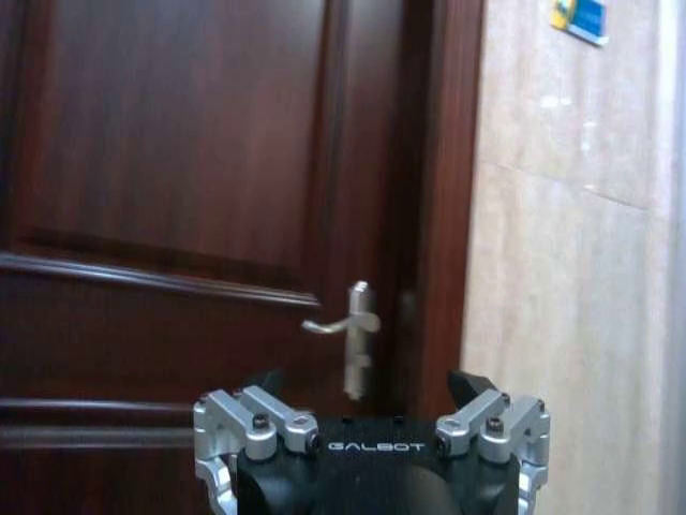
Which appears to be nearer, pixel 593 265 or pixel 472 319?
pixel 472 319

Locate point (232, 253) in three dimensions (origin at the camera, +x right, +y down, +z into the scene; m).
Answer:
(-0.160, -0.011, 0.502)

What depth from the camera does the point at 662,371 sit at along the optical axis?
623 millimetres

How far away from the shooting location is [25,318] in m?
0.419

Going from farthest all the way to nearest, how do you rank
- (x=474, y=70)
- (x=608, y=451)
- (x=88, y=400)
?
(x=608, y=451)
(x=474, y=70)
(x=88, y=400)

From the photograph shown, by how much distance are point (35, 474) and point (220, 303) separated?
0.828ft

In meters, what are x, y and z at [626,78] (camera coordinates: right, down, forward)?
(0.533, -0.260, 0.645)

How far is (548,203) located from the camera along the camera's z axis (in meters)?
0.574

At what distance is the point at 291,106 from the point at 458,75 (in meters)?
0.252

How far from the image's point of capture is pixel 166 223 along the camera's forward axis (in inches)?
18.66

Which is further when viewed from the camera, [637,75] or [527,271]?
[637,75]

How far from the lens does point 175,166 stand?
0.480 m

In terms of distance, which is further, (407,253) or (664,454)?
(664,454)

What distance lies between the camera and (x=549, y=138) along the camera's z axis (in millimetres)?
580

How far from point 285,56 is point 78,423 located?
467 millimetres

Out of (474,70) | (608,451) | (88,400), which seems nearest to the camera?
(88,400)

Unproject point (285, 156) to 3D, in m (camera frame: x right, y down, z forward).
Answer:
(-0.088, -0.123, 0.531)

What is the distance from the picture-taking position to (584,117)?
0.607 m

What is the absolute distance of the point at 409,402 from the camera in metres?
0.471

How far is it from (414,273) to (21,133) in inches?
20.06

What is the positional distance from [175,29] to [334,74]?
23.4 centimetres

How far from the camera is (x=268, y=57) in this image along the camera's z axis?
1.731ft

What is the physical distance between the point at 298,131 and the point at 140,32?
0.754ft
